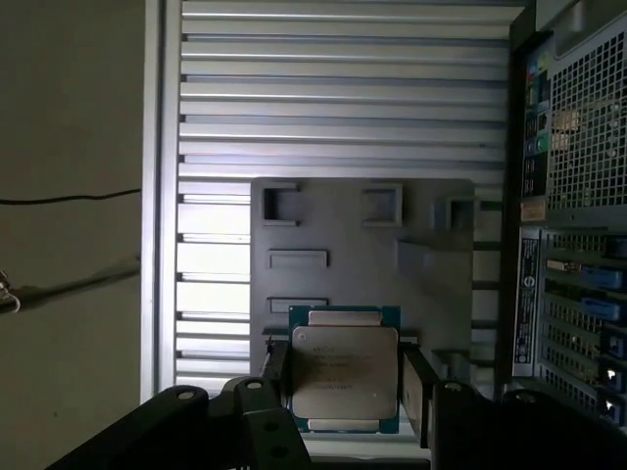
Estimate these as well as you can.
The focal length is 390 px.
1. How far does the camera sit from the point at (515, 326)?
363 millimetres
2. distance camera the cpu at (345, 370)
156 millimetres
3. What distance separates the point at (126, 352) from the camera?
1231 millimetres
4. From the camera, how far is the point at (597, 184)?
262 millimetres
5. What's the depth of the point at (19, 197) in this frame?
1207 millimetres
